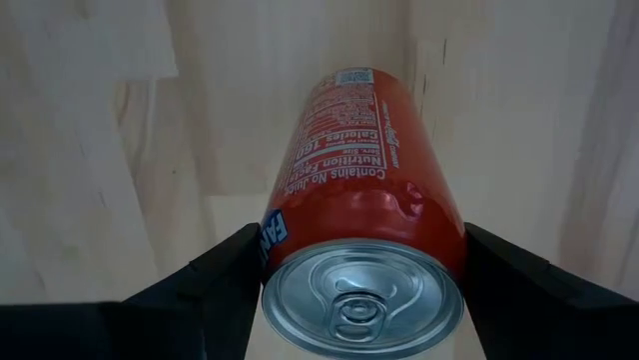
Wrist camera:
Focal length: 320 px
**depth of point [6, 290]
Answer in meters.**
around 0.258 m

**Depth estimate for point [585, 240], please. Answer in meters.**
around 0.226 m

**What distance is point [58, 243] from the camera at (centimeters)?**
around 24.2 cm

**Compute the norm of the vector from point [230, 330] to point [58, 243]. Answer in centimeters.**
around 24.6 cm

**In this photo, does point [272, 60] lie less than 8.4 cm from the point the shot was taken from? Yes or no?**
no

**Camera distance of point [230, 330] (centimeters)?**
around 7.3 cm

